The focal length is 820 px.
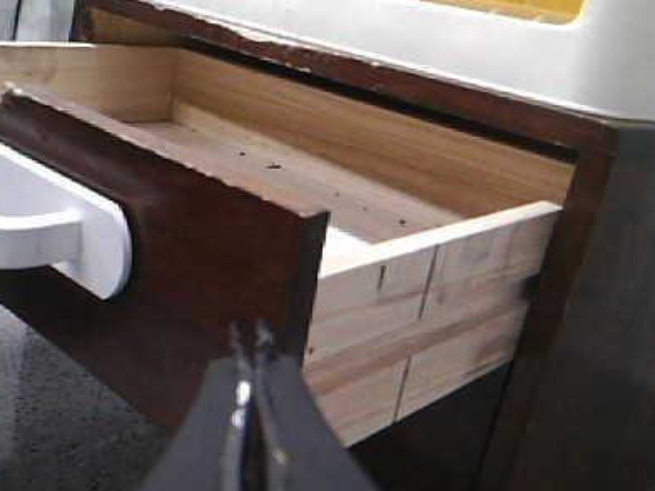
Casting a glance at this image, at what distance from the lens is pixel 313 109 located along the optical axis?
0.47 meters

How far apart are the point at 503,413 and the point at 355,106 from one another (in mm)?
198

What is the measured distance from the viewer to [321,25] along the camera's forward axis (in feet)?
1.23

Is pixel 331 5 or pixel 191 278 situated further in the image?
pixel 331 5

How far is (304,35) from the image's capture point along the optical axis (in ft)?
1.25

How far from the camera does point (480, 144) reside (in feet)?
1.34

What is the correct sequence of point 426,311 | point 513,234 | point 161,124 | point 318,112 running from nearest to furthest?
point 426,311, point 513,234, point 318,112, point 161,124

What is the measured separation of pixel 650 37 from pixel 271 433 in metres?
0.27

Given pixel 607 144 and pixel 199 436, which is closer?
pixel 199 436

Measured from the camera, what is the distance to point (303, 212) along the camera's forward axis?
7.80 inches

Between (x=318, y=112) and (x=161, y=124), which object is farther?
(x=161, y=124)

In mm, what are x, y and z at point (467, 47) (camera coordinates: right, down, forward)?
(55, -79, 329)

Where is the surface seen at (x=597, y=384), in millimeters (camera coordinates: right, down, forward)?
(111, 57, 358)

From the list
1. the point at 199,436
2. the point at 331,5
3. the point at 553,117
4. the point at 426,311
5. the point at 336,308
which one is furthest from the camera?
the point at 331,5

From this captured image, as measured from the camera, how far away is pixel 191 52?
1.729 feet

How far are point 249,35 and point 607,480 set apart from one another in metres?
0.28

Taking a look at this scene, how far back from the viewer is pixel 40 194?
0.817 ft

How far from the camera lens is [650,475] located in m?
0.50

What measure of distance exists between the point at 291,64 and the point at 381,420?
18.7cm

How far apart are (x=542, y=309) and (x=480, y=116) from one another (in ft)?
0.25

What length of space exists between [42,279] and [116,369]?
0.04 meters

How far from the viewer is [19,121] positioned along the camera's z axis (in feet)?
0.87

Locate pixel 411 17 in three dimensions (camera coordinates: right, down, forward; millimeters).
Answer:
(35, -96, 344)
